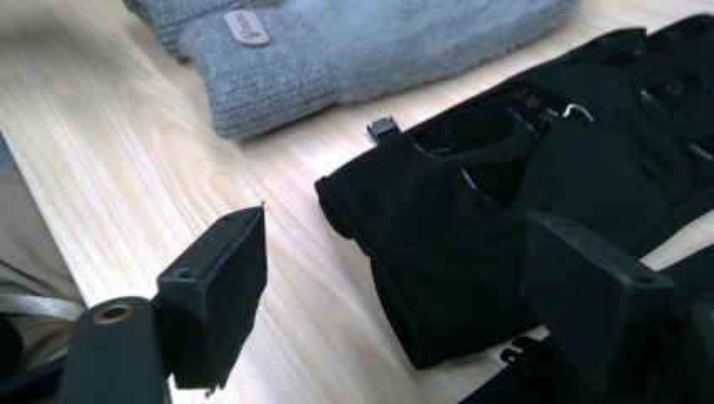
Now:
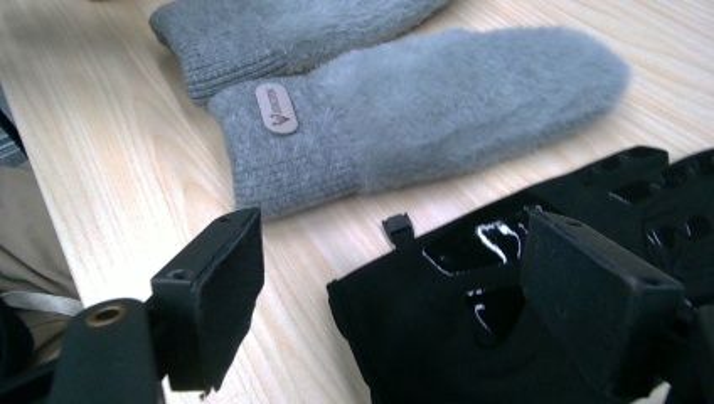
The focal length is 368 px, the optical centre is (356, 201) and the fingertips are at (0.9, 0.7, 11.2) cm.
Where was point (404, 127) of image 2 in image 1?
[377, 26]
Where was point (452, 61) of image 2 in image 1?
out of view
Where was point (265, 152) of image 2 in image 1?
[237, 58]
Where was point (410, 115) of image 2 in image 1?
[381, 16]
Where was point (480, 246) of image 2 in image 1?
[471, 130]
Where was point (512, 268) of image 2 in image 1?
[507, 146]
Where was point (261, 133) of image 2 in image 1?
[233, 45]
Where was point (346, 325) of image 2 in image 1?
[339, 208]
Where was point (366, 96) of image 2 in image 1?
[336, 10]
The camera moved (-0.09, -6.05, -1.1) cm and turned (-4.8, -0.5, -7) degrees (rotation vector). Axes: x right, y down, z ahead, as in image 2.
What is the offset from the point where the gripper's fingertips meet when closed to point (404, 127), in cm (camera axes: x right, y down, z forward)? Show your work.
In image 1: (377, 26)
Lens distortion: small
Corrected for the turn = (377, 26) rotated by (4.8, 0.5, 7) degrees = (405, -9)
Disparity in y = -9 - 127 = -136 px
Pixels from centre = -9 - 201 = -210 px
Depth = (focal length · move down - pixels from centre · move ahead) / disparity = (368 · (-6.05) - (-210) · (-1.1)) / (-136) = (-2226.4 - 231) / (-136) = -2457.4 / (-136) = 18.1 cm
Right of the camera = (x - centre x) · depth / focal length = (404 - 356) · 18.1 / 368 = 2.4 cm
Down from the camera = (y - centre y) · depth / focal length = (127 - 201) · 18.1 / 368 = -3.6 cm
Offset = (right, down, depth) - fingertips = (2.4, -3.6, 18.1) - (0.9, 0.7, 11.2) = (1.5, -4.3, 6.9) cm
Between the fingers? no
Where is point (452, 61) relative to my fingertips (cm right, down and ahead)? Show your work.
In image 1: out of view, so can't triangulate
Estimated depth ≈ 20.1 cm
Right of the camera = (x - centre x) · depth / focal length = (452 - 356) · 20.1 / 368 = 5.2 cm
Down from the camera = (y - centre y) · depth / focal length = (61 - 201) · 20.1 / 368 = -7.6 cm
Offset = (right, down, depth) - fingertips = (5.2, -7.6, 20.1) - (0.9, 0.7, 11.2) = (4.3, -8.3, 8.9) cm
Between the fingers? no
